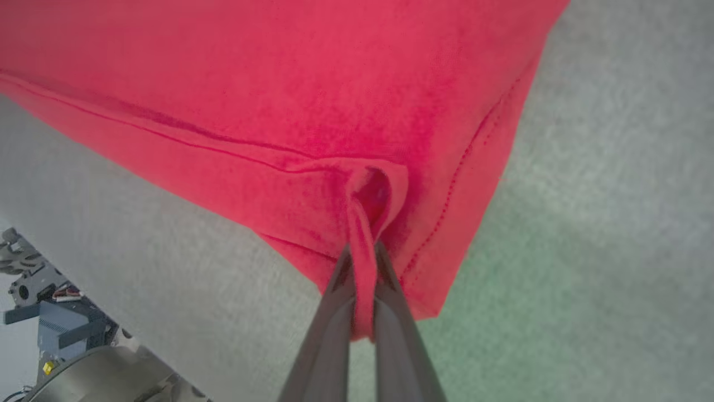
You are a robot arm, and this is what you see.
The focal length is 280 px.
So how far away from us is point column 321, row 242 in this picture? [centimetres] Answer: 11.2 cm
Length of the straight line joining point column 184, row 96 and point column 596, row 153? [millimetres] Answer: 167 mm
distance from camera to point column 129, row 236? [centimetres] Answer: 14.5 cm
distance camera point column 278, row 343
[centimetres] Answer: 13.4 cm
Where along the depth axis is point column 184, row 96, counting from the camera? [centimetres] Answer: 12.0 cm
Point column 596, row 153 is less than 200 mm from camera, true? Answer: Yes
